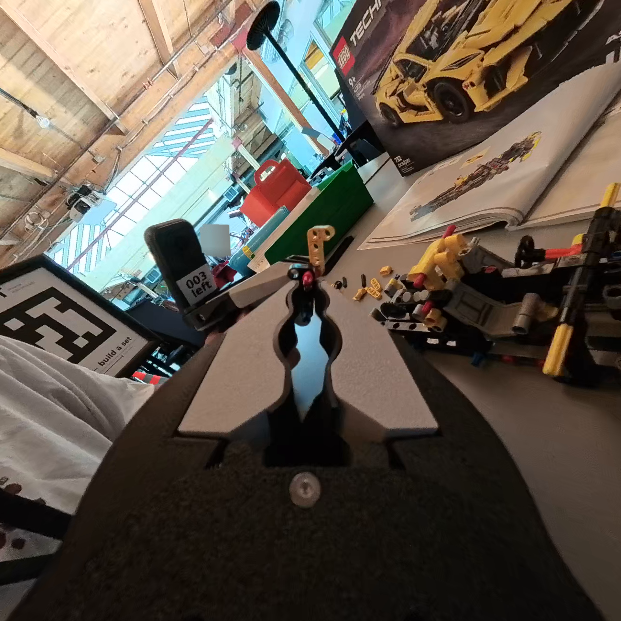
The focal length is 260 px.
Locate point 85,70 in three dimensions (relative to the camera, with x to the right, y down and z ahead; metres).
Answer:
(-2.716, -2.896, 3.150)

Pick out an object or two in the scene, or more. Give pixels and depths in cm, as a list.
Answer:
- yellow beam [317,248]: 16.1 cm
- red pin [305,279]: 14.0 cm
- green bin [322,208]: 54.5 cm
- partly built car chassis [504,304]: 16.2 cm

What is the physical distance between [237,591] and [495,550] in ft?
0.14

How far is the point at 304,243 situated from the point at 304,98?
232.08 inches

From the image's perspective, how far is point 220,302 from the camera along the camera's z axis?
0.20 metres

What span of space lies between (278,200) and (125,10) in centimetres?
379.4

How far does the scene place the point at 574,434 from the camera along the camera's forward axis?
0.376ft

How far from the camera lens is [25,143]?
3273 mm

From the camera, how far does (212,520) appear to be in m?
0.05

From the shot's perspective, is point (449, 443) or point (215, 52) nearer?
point (449, 443)

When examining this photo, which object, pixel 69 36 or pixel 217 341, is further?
pixel 69 36

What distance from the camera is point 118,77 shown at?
11.681 feet

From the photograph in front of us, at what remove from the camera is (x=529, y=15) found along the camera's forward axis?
10.59 inches

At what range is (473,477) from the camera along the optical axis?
0.180ft

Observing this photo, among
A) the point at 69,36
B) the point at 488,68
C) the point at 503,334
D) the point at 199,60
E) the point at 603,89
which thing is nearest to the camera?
the point at 503,334

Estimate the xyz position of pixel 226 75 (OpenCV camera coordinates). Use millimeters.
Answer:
(-1613, -4497, 4986)

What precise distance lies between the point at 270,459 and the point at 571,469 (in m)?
0.18

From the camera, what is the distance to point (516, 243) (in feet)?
0.70
